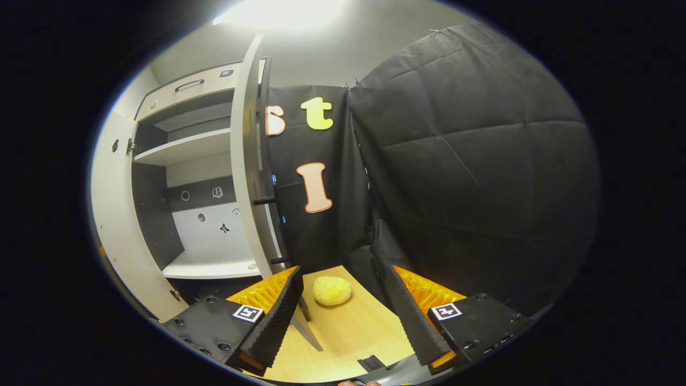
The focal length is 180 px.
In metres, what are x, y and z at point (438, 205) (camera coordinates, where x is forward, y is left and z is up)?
(0.593, -0.363, -0.036)

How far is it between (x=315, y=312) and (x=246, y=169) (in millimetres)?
707

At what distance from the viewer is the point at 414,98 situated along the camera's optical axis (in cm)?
55.7

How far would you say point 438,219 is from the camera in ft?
2.00

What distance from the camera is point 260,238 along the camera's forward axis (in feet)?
0.57

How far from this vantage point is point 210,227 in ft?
1.67

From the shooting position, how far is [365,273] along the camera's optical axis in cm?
103.4

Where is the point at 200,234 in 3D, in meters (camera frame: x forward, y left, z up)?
(0.483, 0.568, -0.166)

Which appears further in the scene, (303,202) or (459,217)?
(303,202)

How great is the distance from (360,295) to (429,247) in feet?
1.29

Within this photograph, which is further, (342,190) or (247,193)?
(342,190)

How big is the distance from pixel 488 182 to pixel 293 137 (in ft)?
3.12

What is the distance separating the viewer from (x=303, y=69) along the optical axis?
91.5cm

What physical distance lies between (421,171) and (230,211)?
77.9 cm

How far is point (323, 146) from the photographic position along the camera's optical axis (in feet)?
3.22

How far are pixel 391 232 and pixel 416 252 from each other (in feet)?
0.78

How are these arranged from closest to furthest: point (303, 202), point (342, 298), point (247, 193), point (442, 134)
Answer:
point (247, 193), point (442, 134), point (342, 298), point (303, 202)

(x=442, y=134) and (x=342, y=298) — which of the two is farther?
(x=342, y=298)

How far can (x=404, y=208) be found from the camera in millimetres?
800

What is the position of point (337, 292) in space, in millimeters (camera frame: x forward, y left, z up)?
(588, 28, -434)

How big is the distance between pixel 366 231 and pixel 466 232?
0.66m

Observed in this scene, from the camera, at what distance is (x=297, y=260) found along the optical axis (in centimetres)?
89.7

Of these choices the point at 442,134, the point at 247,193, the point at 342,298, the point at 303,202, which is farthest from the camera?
the point at 303,202
